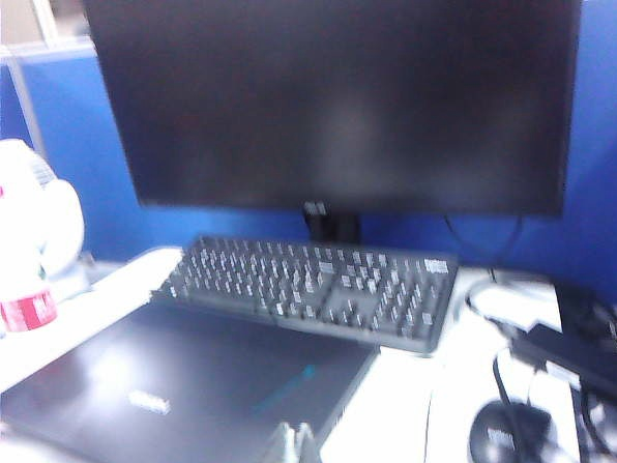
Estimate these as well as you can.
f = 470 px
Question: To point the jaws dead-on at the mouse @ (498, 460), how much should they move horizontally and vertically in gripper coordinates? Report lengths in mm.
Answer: Right 131 millimeters / down 252 millimeters

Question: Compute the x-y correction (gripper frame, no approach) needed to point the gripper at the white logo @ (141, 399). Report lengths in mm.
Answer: Left 193 millimeters / down 297 millimeters

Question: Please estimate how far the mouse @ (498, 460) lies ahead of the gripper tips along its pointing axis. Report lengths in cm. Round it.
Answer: 17 centimeters

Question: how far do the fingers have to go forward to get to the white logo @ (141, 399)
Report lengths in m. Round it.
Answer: 0.26 meters

